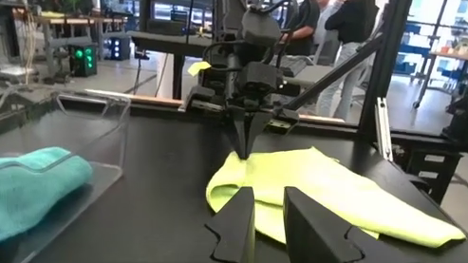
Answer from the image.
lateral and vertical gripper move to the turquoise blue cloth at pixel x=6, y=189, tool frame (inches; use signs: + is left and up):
[9.1, -3.0]
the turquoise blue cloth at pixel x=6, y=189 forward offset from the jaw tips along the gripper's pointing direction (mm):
156
